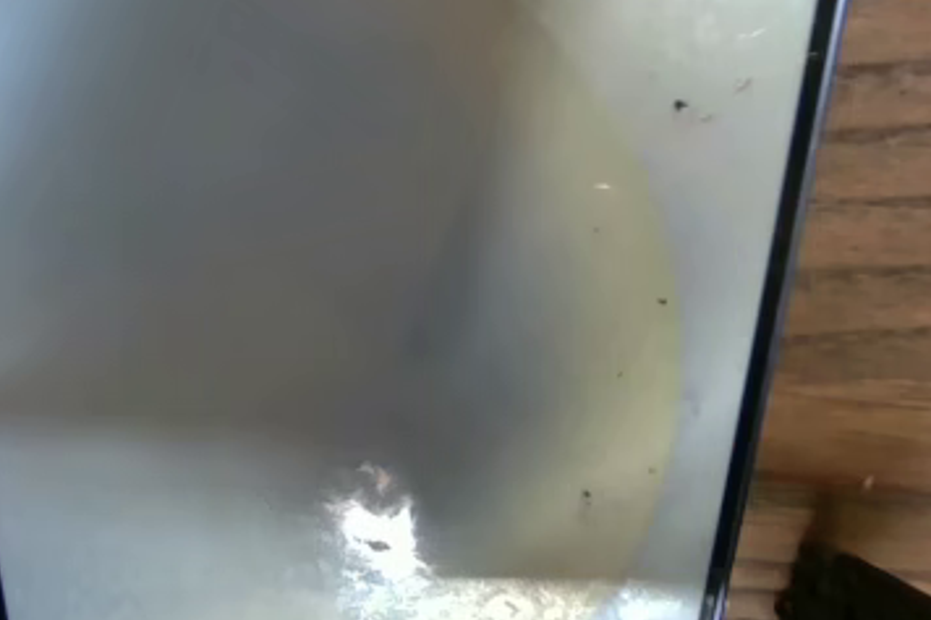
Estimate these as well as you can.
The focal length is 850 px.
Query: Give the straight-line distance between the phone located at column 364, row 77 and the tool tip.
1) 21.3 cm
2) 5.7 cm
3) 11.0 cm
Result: 2)
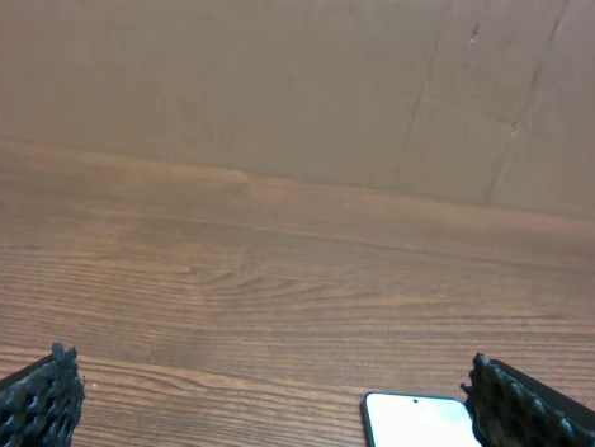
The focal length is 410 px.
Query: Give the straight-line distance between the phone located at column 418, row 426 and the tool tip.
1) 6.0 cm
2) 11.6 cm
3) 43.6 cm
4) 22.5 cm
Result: 4)
